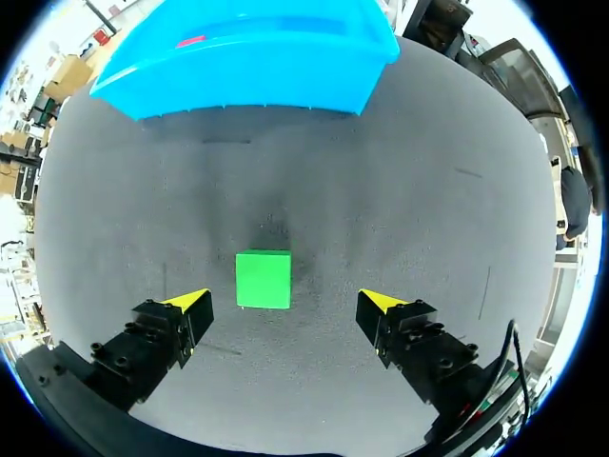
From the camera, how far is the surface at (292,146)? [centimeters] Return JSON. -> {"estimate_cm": 13.0}
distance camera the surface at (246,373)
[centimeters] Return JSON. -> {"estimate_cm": 12.3}
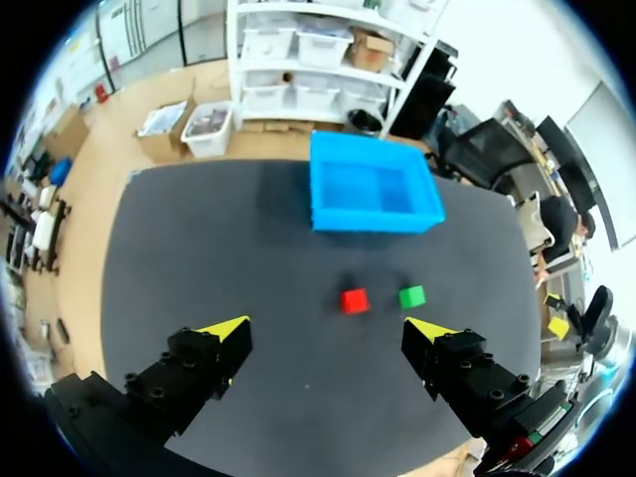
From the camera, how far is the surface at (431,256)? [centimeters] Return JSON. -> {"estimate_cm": 37.6}
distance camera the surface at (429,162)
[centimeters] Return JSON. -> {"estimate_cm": 160.4}
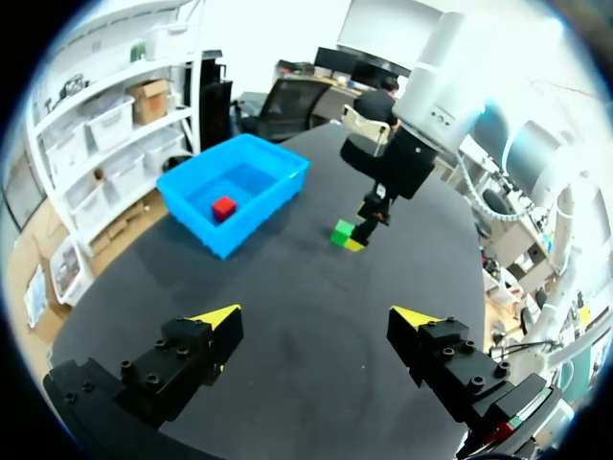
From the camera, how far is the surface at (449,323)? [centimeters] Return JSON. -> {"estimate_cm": 7.0}
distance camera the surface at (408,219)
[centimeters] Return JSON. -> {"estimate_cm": 45.5}
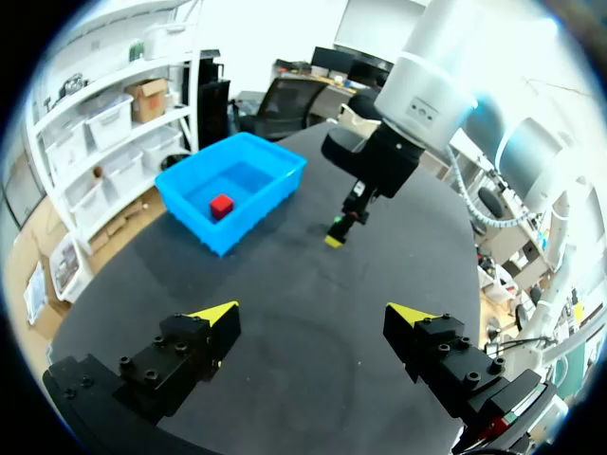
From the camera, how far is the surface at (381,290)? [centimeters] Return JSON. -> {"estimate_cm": 30.7}
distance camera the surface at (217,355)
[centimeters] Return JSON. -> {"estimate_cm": 6.9}
